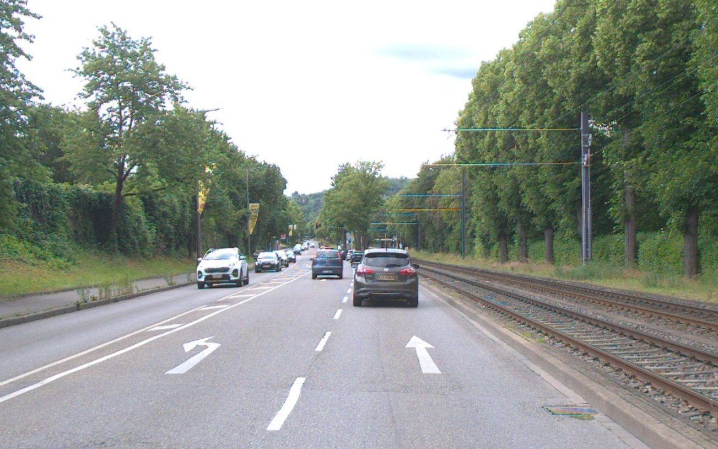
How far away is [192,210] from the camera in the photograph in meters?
65.2

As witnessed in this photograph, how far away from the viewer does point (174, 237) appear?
201 feet

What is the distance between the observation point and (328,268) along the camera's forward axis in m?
45.4

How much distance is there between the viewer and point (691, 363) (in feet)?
43.2

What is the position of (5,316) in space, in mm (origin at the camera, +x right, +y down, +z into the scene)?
(-7967, 2001, 20559)

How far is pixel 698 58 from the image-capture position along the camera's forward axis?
90.4 ft

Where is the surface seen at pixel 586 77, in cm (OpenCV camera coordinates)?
(1080, -664, 4188)

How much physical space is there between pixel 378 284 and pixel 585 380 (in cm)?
1356

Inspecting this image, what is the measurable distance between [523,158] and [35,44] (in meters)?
36.6

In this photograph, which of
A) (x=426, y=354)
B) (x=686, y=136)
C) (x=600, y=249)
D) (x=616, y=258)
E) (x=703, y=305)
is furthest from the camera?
(x=600, y=249)

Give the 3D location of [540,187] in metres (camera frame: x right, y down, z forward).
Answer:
(11.84, -2.27, 57.50)

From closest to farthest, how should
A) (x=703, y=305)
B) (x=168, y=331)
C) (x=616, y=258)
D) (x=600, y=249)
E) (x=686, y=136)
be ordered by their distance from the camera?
1. (x=168, y=331)
2. (x=703, y=305)
3. (x=686, y=136)
4. (x=616, y=258)
5. (x=600, y=249)

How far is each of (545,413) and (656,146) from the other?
94.0 ft

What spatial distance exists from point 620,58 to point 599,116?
29.3 ft

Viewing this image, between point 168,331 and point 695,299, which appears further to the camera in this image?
point 695,299

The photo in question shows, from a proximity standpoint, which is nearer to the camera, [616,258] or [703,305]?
[703,305]

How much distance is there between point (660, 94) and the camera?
33.7 meters

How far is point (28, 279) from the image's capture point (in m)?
32.7

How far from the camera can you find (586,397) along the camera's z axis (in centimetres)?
920

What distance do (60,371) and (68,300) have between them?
1692 cm

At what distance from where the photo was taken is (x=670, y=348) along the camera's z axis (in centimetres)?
1456

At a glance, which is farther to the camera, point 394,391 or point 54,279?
point 54,279

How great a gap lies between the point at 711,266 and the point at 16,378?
1116 inches
